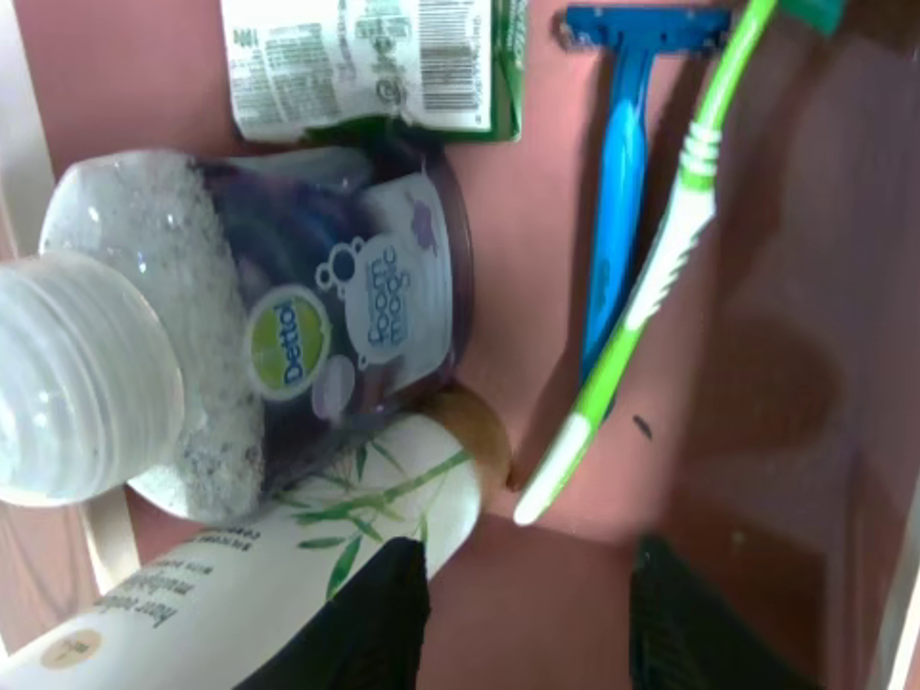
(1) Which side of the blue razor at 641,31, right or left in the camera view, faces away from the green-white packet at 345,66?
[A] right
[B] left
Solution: [A] right
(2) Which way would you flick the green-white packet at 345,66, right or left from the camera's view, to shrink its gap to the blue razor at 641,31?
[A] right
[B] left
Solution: [A] right
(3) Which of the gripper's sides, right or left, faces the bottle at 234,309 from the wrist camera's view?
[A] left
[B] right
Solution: [A] left
